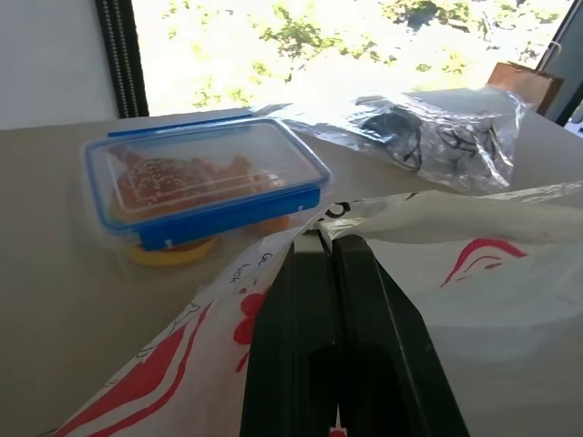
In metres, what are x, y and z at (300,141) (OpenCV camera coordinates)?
(0.009, -0.082, 0.377)

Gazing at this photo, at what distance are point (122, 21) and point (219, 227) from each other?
69.7 cm

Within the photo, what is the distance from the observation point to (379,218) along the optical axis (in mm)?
104

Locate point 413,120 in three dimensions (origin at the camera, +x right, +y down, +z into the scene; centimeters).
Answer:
(17.2, -14.1, 50.9)

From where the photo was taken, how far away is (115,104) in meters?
0.879

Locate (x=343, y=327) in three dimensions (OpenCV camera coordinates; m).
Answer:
(0.009, 0.019, 0.064)

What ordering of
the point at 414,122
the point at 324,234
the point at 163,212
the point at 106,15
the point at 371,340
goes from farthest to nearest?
1. the point at 106,15
2. the point at 414,122
3. the point at 163,212
4. the point at 324,234
5. the point at 371,340

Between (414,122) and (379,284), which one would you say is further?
(414,122)

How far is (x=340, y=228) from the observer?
98 mm

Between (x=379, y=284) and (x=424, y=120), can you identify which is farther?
(x=424, y=120)

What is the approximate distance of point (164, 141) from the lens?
0.343 metres

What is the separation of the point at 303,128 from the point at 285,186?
0.778ft

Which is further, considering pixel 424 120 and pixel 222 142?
pixel 424 120

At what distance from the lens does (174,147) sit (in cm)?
33.6

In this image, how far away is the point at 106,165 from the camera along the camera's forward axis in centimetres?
30.3

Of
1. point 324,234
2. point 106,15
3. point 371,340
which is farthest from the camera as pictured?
point 106,15

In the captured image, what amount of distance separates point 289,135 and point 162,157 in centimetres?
13.4

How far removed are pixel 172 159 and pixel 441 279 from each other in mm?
264

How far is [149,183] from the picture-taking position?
29.2 centimetres

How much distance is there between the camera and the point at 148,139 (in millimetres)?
342

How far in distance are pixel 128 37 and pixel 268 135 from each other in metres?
0.603

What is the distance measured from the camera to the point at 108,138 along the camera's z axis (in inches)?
13.28
